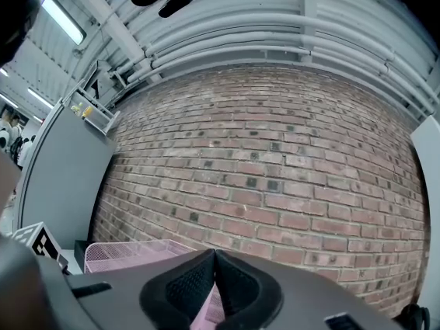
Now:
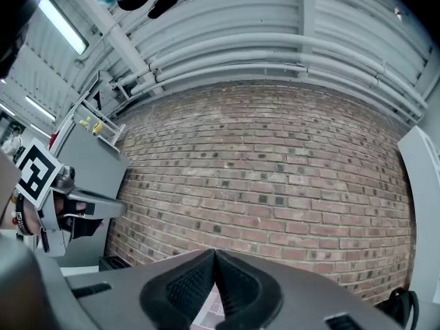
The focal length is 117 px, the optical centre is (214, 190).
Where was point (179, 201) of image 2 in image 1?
[157, 184]
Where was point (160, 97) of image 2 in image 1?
[157, 84]
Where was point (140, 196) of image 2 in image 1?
[123, 180]
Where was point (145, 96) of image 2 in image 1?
[143, 84]
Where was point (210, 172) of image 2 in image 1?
[193, 152]
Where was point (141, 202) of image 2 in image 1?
[123, 186]
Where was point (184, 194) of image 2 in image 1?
[163, 177]
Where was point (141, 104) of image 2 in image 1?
[138, 92]
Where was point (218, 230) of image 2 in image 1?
[195, 218]
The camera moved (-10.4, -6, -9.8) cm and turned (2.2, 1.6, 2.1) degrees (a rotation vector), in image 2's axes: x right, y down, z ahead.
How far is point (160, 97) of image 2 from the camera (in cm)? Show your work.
In image 1: (157, 84)
Lens distortion: too large to triangulate
Depth by eye ≈ 126.0 cm
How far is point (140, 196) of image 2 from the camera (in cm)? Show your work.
In image 1: (123, 180)
Lens distortion: too large to triangulate
Depth by eye ≈ 75.9 cm
